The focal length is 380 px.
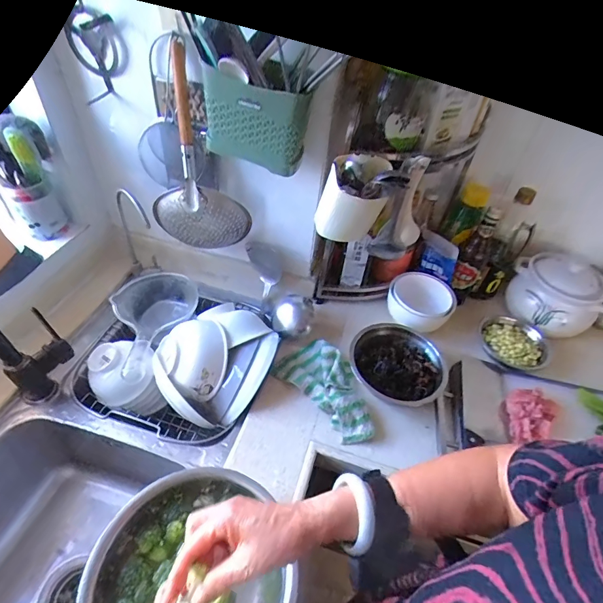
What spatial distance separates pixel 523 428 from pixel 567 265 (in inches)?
15.90

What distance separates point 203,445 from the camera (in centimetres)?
62.9

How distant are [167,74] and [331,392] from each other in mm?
580

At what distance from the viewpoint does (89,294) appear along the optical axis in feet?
2.765

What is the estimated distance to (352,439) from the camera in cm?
61.3

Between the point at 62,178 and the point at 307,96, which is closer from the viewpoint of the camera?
the point at 307,96

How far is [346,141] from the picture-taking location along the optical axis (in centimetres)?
57.4

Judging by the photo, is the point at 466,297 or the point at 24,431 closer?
the point at 24,431

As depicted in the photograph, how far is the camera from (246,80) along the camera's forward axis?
1.591ft

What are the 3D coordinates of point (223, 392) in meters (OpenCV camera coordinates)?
(-0.137, 0.159, 0.658)

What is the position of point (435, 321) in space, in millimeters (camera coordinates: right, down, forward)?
(267, 40, 750)

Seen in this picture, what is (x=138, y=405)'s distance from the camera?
696 mm

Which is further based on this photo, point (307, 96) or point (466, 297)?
point (466, 297)

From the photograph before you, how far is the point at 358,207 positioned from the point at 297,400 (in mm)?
339

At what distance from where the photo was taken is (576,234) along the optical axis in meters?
0.823

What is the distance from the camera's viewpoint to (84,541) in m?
0.681

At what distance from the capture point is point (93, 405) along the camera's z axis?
0.654 metres

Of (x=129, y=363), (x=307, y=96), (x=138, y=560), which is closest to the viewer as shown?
(x=138, y=560)

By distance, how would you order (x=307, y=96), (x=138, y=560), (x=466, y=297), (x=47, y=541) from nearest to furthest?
1. (x=138, y=560)
2. (x=307, y=96)
3. (x=47, y=541)
4. (x=466, y=297)

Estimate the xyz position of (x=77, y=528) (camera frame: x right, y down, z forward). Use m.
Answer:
(-0.413, 0.419, 0.692)

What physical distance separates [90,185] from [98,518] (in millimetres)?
669

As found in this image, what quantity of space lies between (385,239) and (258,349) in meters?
0.306

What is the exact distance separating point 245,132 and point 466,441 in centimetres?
58.9
